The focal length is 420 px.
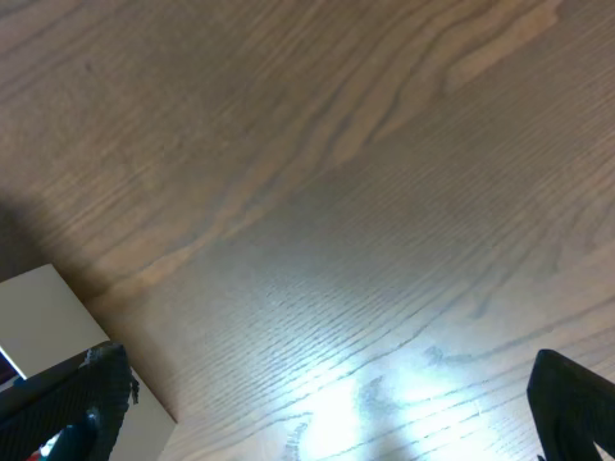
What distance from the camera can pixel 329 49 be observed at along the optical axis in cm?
32.8

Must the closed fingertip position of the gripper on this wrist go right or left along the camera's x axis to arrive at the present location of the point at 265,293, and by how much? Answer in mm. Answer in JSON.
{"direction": "left", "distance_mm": 40}

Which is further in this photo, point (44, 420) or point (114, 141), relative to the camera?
point (114, 141)

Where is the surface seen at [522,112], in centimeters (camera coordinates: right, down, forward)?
(17.4, -9.6, 32.7)

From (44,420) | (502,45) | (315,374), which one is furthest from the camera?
(315,374)

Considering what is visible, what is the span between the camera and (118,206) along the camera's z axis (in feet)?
1.187

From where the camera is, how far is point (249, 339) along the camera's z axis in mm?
377

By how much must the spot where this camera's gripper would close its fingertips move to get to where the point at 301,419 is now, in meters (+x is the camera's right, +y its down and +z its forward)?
(-0.009, 0.142, 0.294)

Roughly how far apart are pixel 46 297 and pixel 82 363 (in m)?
0.317

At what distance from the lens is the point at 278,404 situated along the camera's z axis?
387 mm

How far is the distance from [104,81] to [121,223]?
11.8 centimetres

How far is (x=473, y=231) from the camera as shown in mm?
347

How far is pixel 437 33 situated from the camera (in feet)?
1.051

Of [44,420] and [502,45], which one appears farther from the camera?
[502,45]

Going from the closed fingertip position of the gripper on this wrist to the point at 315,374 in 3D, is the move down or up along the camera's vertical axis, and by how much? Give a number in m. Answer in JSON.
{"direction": "down", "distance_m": 0.097}

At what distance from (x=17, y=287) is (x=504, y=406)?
425 millimetres

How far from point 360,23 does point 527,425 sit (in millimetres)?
385

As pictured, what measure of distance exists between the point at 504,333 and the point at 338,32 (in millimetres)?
292

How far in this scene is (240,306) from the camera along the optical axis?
14.64 inches

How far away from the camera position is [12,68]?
13.61 inches

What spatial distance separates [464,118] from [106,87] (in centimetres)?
29.2

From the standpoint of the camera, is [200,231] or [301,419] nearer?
[200,231]

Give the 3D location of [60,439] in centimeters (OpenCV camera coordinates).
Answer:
(-4.9, 4.2, 8.4)

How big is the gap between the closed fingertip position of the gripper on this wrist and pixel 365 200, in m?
0.264

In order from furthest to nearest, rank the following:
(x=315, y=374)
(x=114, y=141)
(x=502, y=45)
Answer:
1. (x=315, y=374)
2. (x=114, y=141)
3. (x=502, y=45)

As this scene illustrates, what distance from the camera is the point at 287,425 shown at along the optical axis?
391mm

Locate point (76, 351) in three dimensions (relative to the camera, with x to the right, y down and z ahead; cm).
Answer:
(-18.7, 9.8, 34.3)
